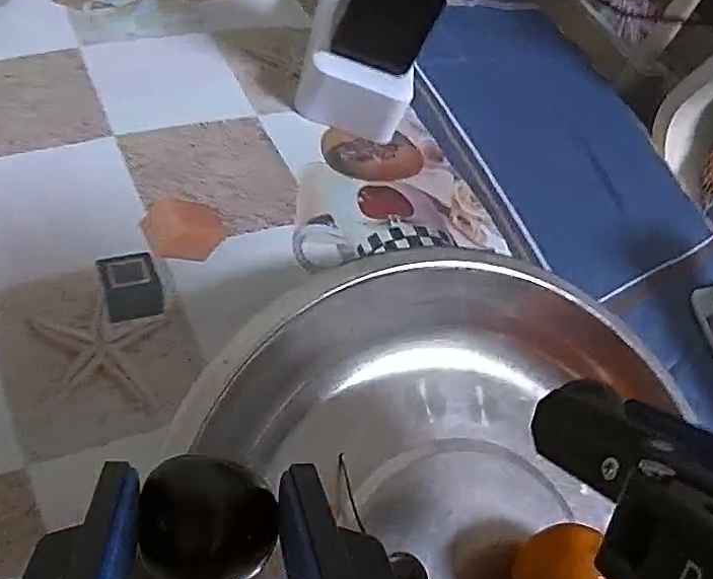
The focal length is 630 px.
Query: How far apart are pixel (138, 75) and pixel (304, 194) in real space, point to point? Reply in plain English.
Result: The 3D distance between pixel (138, 75) and pixel (304, 194) comes to 9.5 cm.
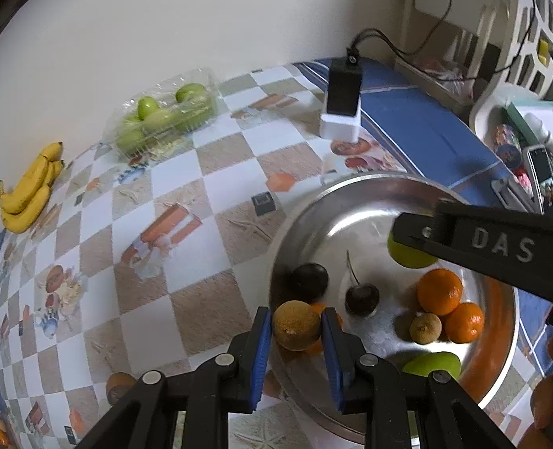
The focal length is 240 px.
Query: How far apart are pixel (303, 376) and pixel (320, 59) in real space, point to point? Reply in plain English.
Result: The 3D distance between pixel (303, 376) and pixel (320, 59) comes to 56.1 cm.
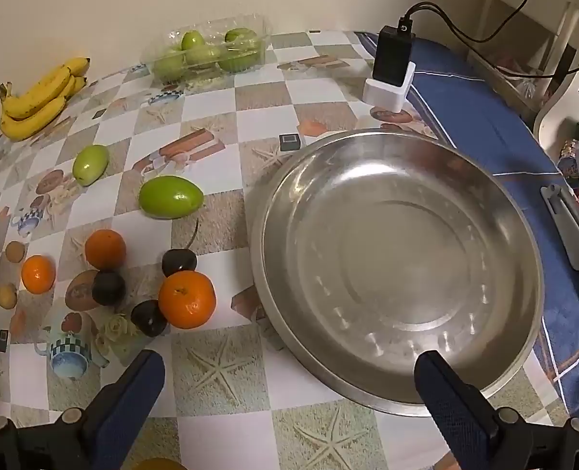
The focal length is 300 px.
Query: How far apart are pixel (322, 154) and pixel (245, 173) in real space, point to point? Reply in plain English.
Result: The 3D distance between pixel (322, 154) and pixel (245, 173) comes to 7.5 cm.
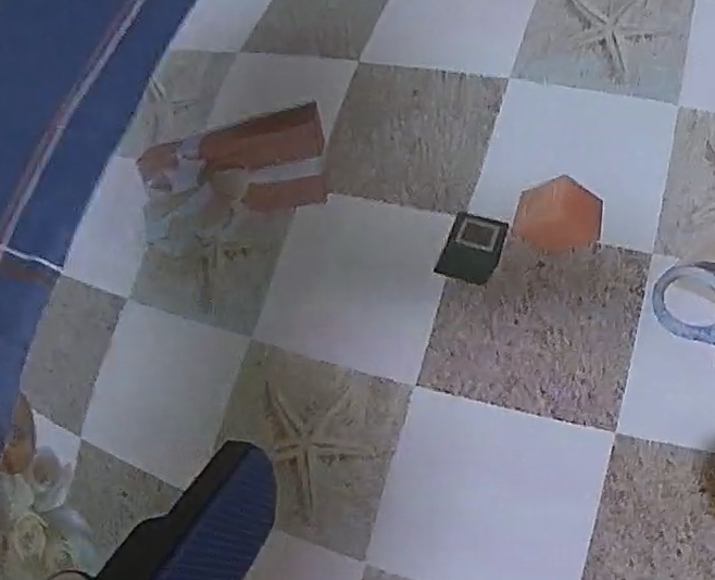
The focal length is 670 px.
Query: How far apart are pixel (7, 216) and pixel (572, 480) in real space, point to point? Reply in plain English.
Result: The 3D distance between pixel (7, 216) and pixel (572, 480) comes to 30.5 cm.
